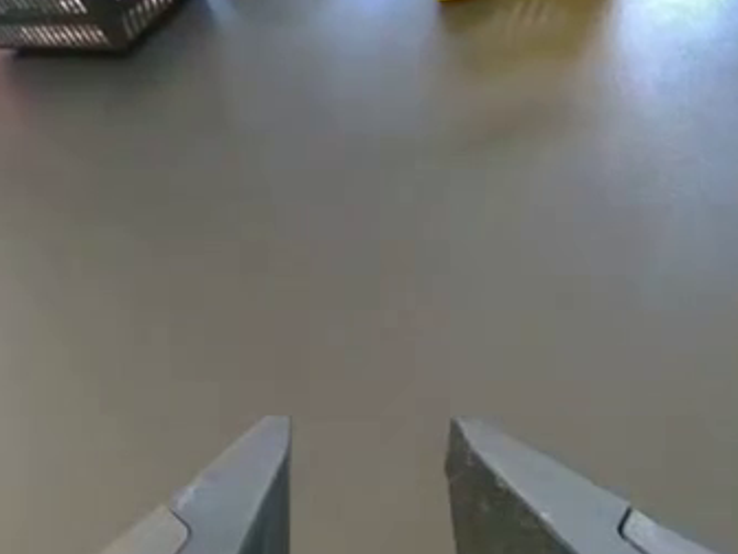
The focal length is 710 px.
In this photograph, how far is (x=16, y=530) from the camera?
21.4 cm

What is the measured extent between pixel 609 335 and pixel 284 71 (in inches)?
8.95

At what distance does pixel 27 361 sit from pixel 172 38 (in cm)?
24.5

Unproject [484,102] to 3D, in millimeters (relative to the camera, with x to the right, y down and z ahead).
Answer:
(48, -74, 318)

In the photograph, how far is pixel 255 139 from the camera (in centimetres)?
33.7

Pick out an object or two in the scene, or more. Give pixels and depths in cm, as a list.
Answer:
- black mat [297,209]: 29.5 cm

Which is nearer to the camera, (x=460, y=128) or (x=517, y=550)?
(x=517, y=550)

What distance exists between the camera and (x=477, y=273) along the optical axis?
251 millimetres

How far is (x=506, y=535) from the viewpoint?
0.259 ft

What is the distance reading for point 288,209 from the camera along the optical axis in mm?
296

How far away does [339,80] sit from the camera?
357mm

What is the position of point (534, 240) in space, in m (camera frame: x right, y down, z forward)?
(0.056, -0.012, 0.256)

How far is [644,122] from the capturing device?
0.942 feet

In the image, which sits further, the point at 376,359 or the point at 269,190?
the point at 269,190

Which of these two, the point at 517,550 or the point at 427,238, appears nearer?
the point at 517,550

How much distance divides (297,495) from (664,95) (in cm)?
20.9

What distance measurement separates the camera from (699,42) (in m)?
0.313

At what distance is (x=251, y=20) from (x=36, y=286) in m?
0.213
